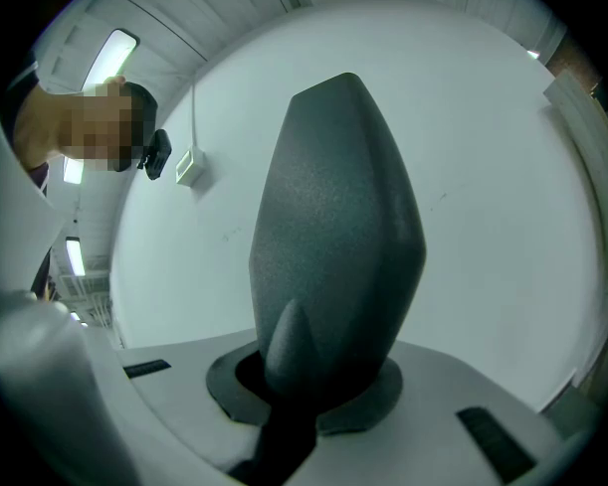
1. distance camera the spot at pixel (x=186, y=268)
Its depth is about 373 mm.
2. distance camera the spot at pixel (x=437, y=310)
Its depth is about 171 mm.
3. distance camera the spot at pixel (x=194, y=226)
Its depth is about 362 mm.
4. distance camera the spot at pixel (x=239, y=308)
Its depth is about 297 mm.
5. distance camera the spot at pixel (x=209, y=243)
Its depth is about 335 mm.
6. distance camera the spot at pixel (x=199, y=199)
Its depth is about 358 mm.
